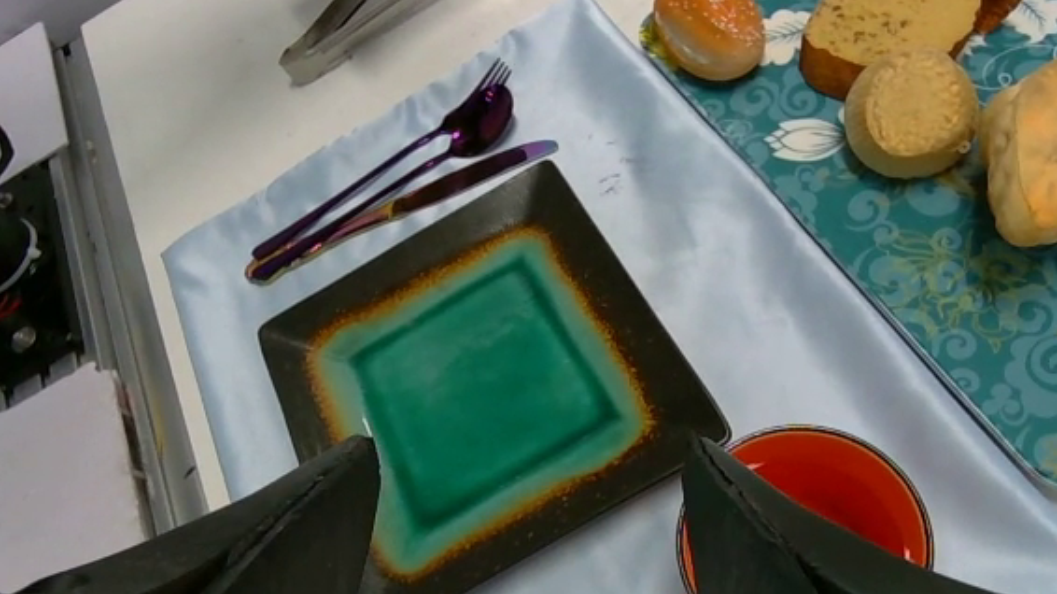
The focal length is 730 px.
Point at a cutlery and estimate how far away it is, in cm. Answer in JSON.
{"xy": [264, 269], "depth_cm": 49.2}
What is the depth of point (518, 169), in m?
0.472
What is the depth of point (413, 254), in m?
0.438
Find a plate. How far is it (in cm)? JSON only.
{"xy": [516, 381], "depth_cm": 40.2}
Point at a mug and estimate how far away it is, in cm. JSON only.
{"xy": [869, 497], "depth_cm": 28.5}
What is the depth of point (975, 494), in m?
0.319
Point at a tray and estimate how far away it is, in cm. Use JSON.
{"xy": [1005, 320], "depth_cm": 35.4}
